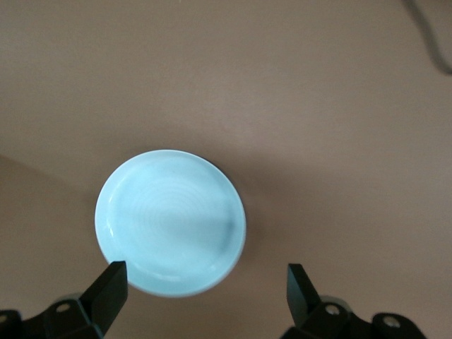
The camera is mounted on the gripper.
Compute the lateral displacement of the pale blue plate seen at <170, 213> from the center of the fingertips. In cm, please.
5.9 cm to the left

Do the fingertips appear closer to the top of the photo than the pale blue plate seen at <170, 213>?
no

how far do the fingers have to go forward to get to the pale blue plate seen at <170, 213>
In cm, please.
17.9 cm

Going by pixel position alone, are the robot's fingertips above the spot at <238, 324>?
yes

